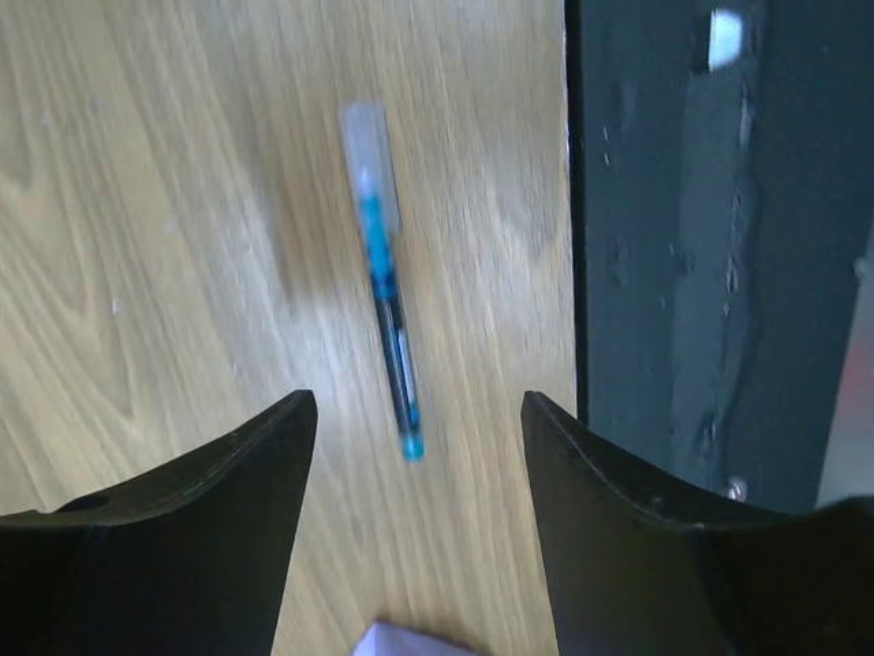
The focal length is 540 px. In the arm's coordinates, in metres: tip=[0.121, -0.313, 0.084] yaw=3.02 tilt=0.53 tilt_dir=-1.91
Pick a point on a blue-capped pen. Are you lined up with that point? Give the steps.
Blue-capped pen: pixel (362, 119)
Spot straight below the gripper: (404, 327)
Error right in the image ≈ -0.012 m
Error up in the image ≈ 0.075 m
Image right, in the arm's axes = (cos(yaw), sin(yaw)) = (cos(3.02), sin(3.02)) = (-0.993, 0.121)
Image up, in the arm's axes = (-sin(yaw), cos(yaw)) = (-0.121, -0.993)
Move = error right · image right + error up · image up = -0.012 · (-0.993, 0.121) + 0.075 · (-0.121, -0.993) = (0.003, -0.076) m
Goal = tip + move = (0.121, -0.313) + (0.003, -0.076) = (0.124, -0.389) m
Distance to move = √(0.003² + (-0.076)²) = 0.076 m
Lined up (within 0.02 m)? 0.076 ≥ 0.02, so no
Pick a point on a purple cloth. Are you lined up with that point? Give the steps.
Purple cloth: pixel (384, 634)
Spot straight below the gripper: (404, 327)
Error right in the image ≈ -0.015 m
Error up in the image ≈ -0.169 m
Image right, in the arm's axes = (cos(yaw), sin(yaw)) = (cos(3.02), sin(3.02)) = (-0.993, 0.121)
Image up, in the arm's axes = (-sin(yaw), cos(yaw)) = (-0.121, -0.993)
Move = error right · image right + error up · image up = -0.015 · (-0.993, 0.121) + (-0.169) · (-0.121, -0.993) = (0.035, 0.166) m
Goal = tip + move = (0.121, -0.313) + (0.035, 0.166) = (0.156, -0.147) m
Distance to move = √(0.035² + 0.166²) = 0.170 m
Lined up (within 0.02 m)? 0.170 ≥ 0.02, so no
